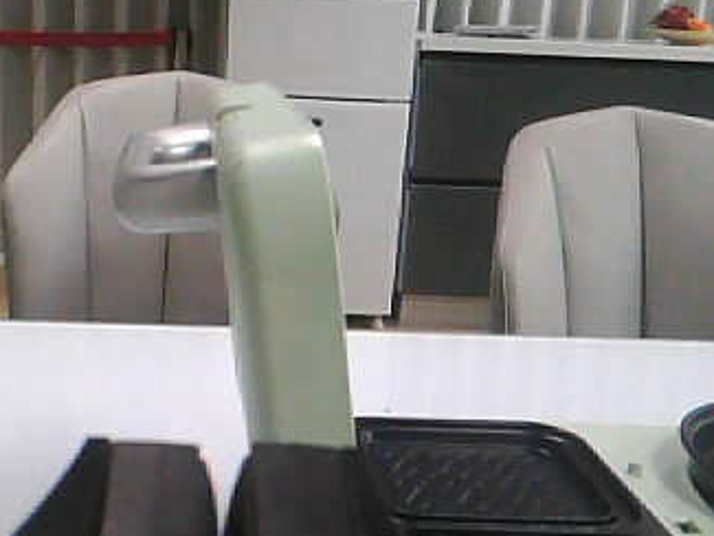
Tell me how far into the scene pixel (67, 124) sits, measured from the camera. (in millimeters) 1548 mm.
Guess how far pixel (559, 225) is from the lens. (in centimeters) 142.9 cm.
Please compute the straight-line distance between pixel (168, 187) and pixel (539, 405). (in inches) 20.3 in.
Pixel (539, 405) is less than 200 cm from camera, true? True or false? True.
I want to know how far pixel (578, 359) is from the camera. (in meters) 0.933 m.
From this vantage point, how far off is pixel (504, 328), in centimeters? 134.5 cm.
